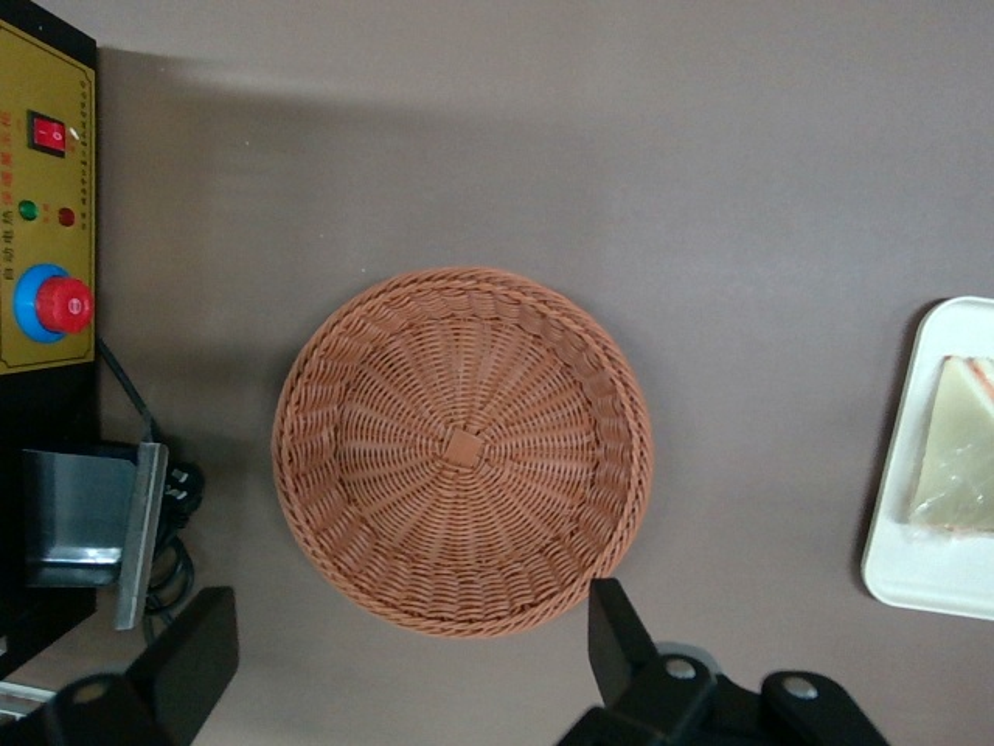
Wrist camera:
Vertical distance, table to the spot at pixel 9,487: 4 in
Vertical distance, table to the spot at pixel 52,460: 3 in
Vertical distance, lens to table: 20 in
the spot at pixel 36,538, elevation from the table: 3 in
